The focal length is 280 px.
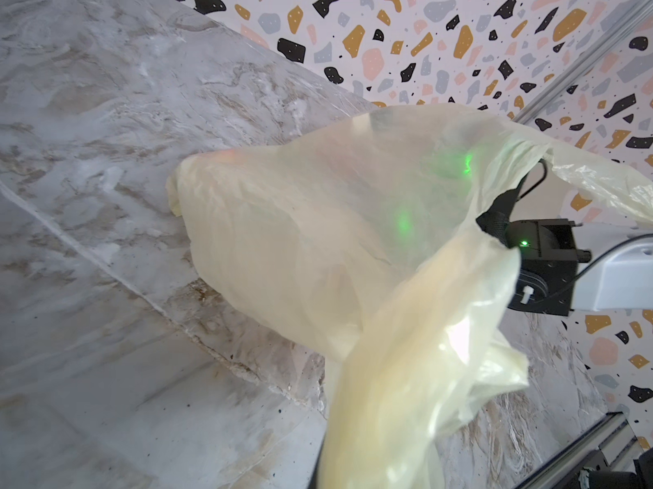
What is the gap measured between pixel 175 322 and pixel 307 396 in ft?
0.43

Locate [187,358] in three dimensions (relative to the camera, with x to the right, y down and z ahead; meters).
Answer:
(-0.112, 0.087, 0.232)

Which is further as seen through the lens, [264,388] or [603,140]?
[603,140]

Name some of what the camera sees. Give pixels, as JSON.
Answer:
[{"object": "film", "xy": [386, 382]}]

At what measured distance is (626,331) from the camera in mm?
567

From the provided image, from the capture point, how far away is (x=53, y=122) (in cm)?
27.4

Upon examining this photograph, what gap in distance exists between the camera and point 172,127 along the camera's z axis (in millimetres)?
335

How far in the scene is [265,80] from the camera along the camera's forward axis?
18.60 inches

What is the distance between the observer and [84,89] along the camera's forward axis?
1.002ft

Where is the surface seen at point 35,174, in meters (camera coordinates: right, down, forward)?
(-0.234, -0.053, 0.247)

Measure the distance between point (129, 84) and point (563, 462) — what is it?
2.505 ft

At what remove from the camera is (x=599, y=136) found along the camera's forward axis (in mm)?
645

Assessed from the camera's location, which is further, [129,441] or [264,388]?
[264,388]

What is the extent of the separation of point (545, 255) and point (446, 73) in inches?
23.60

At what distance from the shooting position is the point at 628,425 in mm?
543

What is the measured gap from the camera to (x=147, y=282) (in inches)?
9.68

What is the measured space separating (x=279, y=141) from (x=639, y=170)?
80.4 cm
